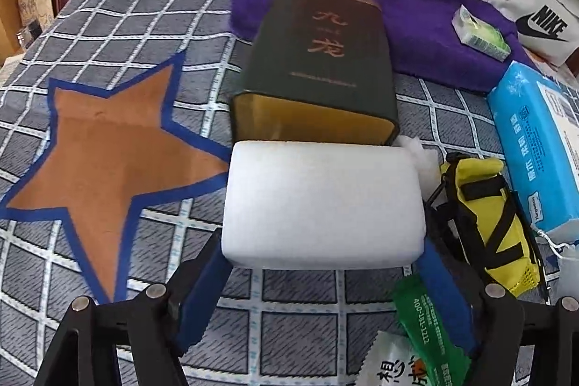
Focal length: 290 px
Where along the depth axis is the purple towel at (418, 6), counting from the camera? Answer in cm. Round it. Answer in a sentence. Seen from the camera, the purple towel at (418, 6) lies at a depth of 33 centimeters.
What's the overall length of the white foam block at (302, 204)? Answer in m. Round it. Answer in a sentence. The maximum extent of the white foam block at (302, 204) is roughly 0.08 meters.
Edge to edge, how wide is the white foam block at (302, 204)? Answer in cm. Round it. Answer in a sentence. Edge to edge, the white foam block at (302, 204) spans 5 centimeters.
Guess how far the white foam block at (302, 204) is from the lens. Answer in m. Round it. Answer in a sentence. Measured from the camera, the white foam block at (302, 204) is 0.10 meters away.
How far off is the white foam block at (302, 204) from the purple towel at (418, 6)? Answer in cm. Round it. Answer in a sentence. As the crow flies, the purple towel at (418, 6) to the white foam block at (302, 204) is 34 centimeters.
